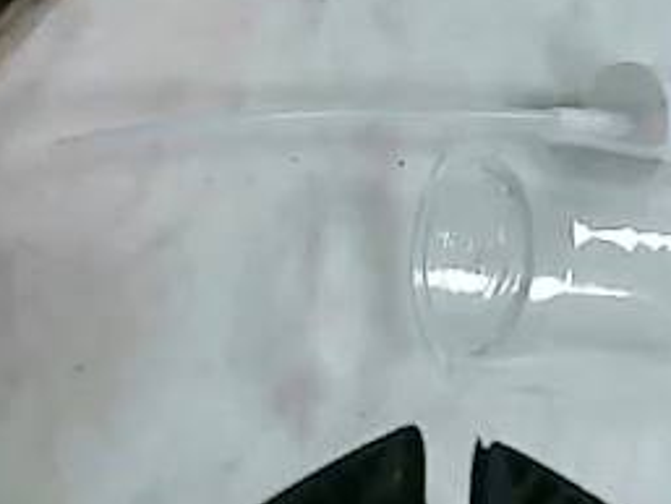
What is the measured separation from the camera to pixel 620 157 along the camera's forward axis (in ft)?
0.75

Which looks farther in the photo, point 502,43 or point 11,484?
point 502,43

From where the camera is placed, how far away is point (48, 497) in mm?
164

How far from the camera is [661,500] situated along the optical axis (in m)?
0.21

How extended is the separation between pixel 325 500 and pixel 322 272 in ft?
0.23

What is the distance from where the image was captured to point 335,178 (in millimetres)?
199

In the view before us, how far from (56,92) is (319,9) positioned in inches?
1.96

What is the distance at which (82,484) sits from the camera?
167 millimetres

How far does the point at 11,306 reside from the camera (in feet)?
0.56

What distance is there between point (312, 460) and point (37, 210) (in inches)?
2.15

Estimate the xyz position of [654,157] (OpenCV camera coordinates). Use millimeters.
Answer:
(58, -17, 209)

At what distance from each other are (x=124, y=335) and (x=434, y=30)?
83 millimetres

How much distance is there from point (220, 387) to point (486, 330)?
0.05 m

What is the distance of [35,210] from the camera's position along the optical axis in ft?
0.57

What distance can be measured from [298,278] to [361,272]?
11mm

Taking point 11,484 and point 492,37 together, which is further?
point 492,37

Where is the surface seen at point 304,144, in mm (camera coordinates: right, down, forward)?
(-5, -18, 198)

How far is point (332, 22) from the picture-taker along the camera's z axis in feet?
0.68

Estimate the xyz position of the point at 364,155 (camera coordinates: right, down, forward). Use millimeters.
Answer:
(5, -17, 203)

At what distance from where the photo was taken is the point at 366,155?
203 mm
